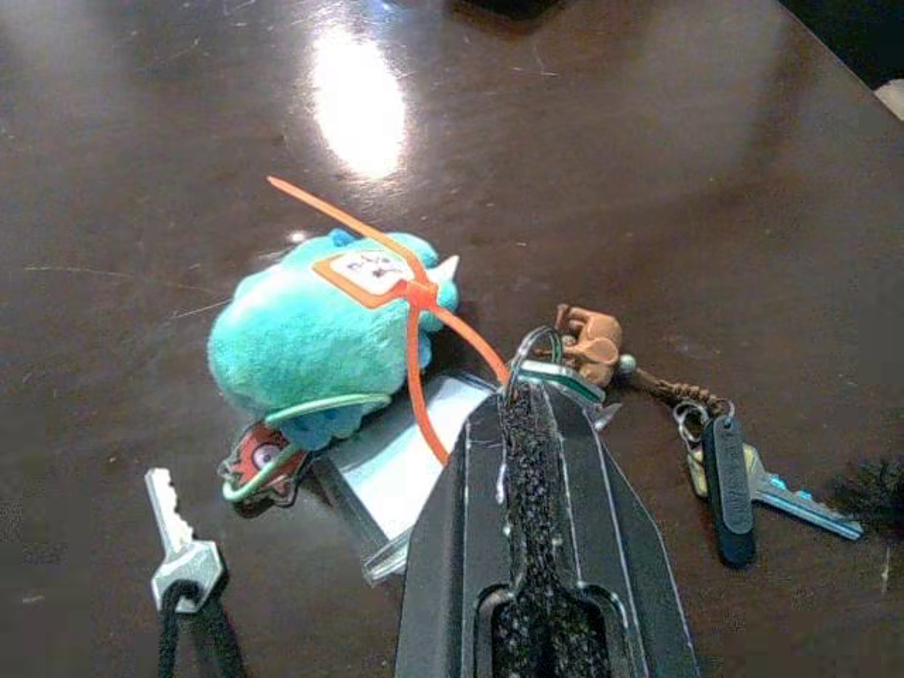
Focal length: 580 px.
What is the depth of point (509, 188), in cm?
26.9
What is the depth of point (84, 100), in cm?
35.0
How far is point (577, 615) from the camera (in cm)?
6.6
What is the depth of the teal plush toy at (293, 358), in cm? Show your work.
Physical span ~ 5.5 cm
Endpoints: (228, 399), (376, 308)
Span in pixels = sqrt((376 - 228)**2 + (399 - 308)**2) = 174 px
Depth = focal length * physical span / span in pixels = 580 * 5.5 / 174 = 18.3 cm
